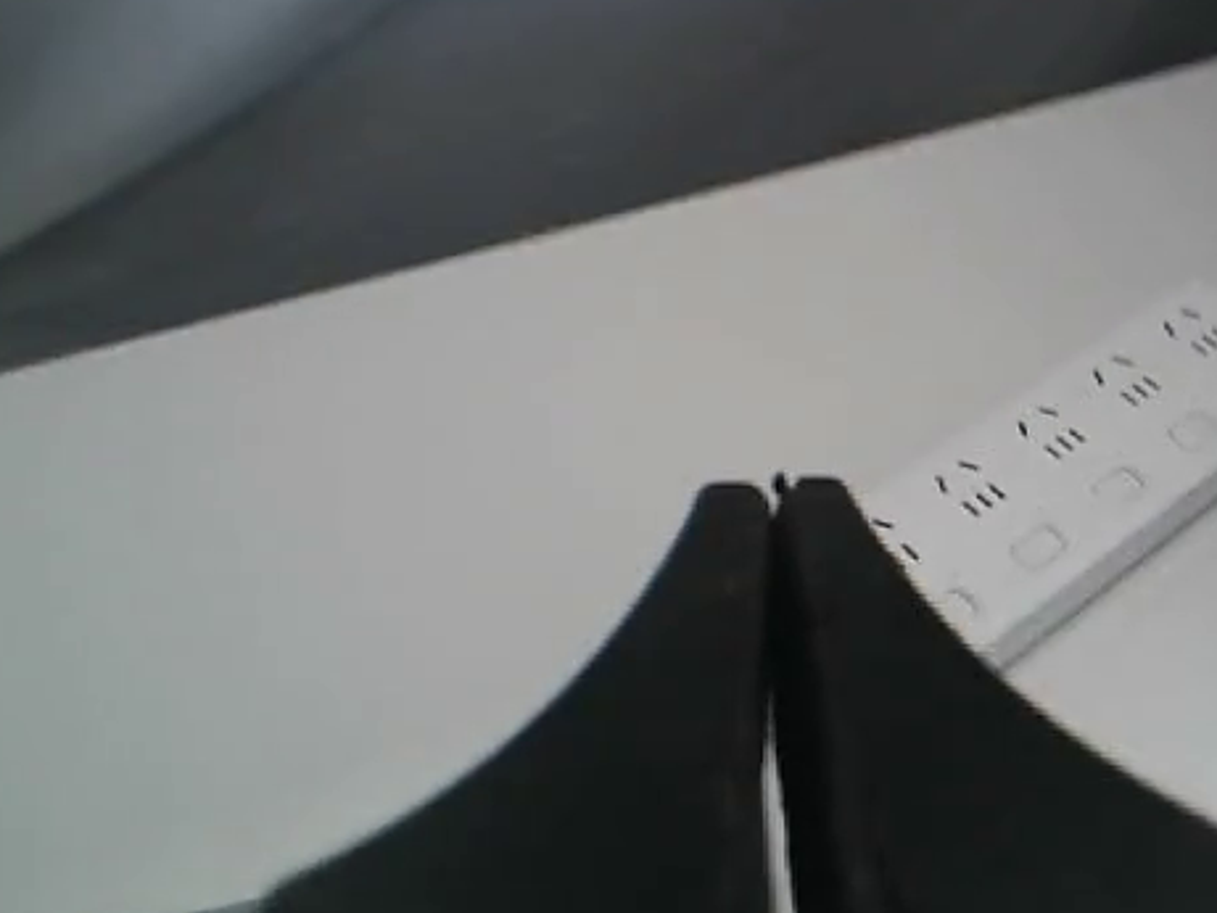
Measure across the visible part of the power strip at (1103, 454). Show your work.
Actual size ≈ 7.4 cm
Edges: (1046, 380), (1167, 536)
Size in pixels = √((1167 - 1046)² + (536 - 380)²) = 197 px
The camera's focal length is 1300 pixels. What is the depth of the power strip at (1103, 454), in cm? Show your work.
Depth = focal length · actual size / size in pixels = 1300 · 7.4 / 197 = 48.8 cm
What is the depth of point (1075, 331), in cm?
58.3
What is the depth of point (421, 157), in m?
0.93
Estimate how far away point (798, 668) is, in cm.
9.3
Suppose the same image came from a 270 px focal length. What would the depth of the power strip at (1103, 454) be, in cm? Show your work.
Depth = focal length · actual size / size in pixels = 270 · 7.4 / 197 = 10.1 cm
